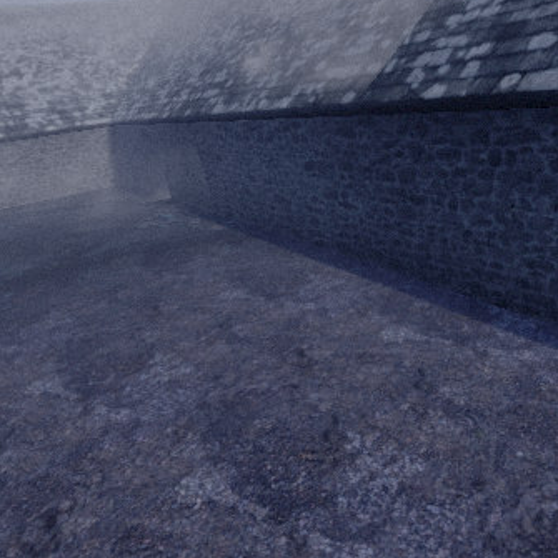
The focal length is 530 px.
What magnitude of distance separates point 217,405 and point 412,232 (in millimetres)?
4312

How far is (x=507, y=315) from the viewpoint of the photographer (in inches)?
282

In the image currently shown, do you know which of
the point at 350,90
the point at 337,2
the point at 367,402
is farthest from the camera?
the point at 337,2

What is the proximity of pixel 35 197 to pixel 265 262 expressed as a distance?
16.6 metres

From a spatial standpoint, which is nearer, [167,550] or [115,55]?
[167,550]

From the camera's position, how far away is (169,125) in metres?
17.5

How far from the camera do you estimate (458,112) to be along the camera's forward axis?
702cm

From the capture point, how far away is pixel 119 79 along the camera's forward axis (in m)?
25.5

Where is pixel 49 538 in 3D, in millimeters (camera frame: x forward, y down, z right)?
(4652, 2137, -1904)

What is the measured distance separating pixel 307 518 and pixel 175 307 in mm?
5365

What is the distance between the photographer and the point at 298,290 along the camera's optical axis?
9094mm

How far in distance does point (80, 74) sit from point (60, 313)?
63.6 ft

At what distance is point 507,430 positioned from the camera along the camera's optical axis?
16.5 feet

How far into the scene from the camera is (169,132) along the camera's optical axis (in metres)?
17.6

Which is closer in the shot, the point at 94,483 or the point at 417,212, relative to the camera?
the point at 94,483

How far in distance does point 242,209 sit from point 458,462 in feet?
34.1

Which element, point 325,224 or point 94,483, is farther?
point 325,224

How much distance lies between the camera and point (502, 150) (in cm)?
659

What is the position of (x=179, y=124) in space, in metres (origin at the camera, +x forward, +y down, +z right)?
(16.64, -4.96, -3.15)

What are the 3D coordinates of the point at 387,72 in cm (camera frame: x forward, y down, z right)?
(836, -336, 176)

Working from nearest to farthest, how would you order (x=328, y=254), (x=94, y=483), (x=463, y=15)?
(x=94, y=483) < (x=463, y=15) < (x=328, y=254)

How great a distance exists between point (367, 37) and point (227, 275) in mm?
5182

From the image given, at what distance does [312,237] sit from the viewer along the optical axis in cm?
1139
